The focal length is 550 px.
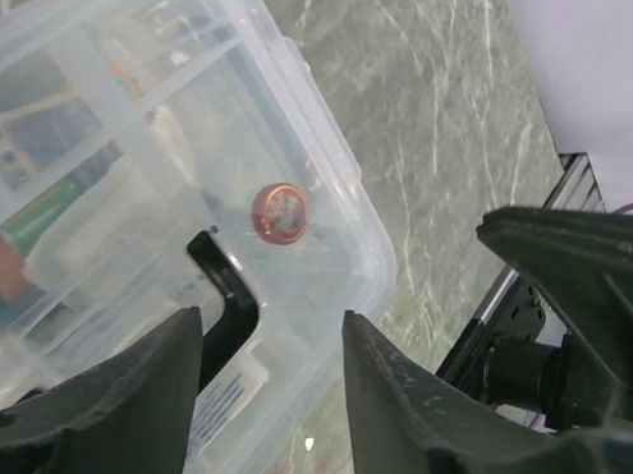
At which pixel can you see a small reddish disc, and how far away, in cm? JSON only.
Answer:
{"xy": [279, 212], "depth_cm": 21.0}

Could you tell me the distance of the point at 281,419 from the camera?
21.2 centimetres

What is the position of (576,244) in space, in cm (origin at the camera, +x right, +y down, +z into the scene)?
(7.7, 0.2, 16.6)

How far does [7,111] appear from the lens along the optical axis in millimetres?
146

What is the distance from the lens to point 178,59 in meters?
0.179

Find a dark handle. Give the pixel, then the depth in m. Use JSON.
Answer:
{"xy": [221, 290], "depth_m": 0.188}

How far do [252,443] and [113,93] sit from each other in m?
0.133

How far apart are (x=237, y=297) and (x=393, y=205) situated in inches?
10.75

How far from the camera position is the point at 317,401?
1.301 ft

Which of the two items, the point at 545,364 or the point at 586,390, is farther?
the point at 545,364

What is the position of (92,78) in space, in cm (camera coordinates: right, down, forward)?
(-6.6, -4.7, 16.1)

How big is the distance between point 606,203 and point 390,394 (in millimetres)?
698

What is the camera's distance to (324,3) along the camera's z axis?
39.0cm

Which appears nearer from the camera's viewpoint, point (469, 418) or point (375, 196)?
point (469, 418)

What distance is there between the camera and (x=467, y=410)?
0.082 m

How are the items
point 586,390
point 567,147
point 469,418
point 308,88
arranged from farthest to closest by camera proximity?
point 567,147
point 586,390
point 308,88
point 469,418

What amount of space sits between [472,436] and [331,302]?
159 mm

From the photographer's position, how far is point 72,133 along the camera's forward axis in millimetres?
158

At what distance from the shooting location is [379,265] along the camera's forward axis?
241 millimetres
